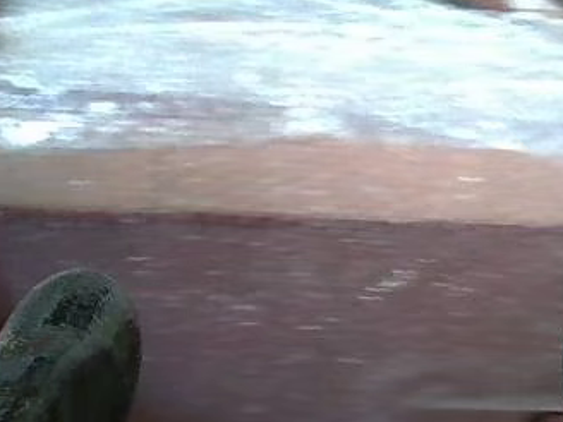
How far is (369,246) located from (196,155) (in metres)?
0.126

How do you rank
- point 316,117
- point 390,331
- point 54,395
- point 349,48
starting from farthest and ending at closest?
point 390,331
point 349,48
point 316,117
point 54,395

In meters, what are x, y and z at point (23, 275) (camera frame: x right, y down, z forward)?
(-0.173, 0.044, 0.465)

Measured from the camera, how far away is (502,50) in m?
0.463

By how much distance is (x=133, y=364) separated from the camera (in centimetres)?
9.5

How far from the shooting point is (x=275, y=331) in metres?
0.489

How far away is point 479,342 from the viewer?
0.499 metres

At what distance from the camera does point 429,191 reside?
415 millimetres

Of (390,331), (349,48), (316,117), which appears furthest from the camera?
(390,331)

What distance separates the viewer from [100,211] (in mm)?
424

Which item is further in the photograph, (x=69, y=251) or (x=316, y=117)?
(x=69, y=251)

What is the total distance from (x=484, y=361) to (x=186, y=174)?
0.893ft

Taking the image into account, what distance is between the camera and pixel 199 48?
427 mm

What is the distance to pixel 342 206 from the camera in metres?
0.420

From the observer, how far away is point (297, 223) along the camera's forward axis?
43.0cm

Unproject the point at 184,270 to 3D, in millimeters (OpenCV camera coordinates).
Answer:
(-65, 40, 458)

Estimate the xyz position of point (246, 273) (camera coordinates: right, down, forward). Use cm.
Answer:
(-2.4, 4.2, 45.8)

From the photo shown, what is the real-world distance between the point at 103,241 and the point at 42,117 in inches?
3.60

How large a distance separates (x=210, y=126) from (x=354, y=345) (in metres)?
0.202

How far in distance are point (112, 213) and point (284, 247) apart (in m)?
0.108

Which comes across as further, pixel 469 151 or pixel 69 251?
pixel 69 251

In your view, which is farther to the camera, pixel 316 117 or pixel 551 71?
pixel 551 71

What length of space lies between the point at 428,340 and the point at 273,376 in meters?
0.121
